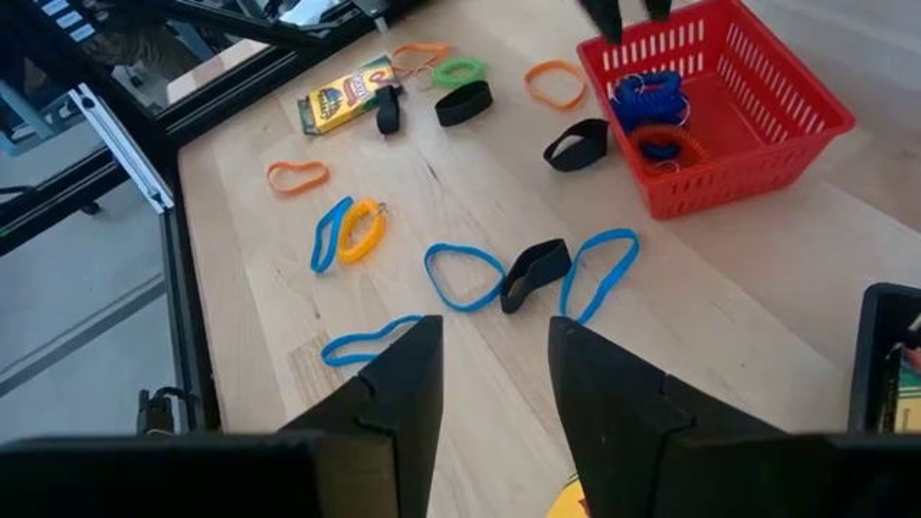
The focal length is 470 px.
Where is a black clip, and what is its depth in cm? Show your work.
Location: (536, 271)
Edges: (500, 295), (566, 247)
Size in pixels = √((566 − 500)² + (295 − 247)²) = 82 px
Actual size ≈ 5.3 cm
Depth = focal length × actual size ÷ size in pixels = 470 × 5.3 ÷ 82 = 30.4 cm
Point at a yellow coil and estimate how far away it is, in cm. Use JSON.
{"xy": [364, 229], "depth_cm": 39.1}
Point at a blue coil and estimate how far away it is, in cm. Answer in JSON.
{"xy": [643, 98], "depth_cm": 33.6}
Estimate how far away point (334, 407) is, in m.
0.063
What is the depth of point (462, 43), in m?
0.504
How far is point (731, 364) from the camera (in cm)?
25.0
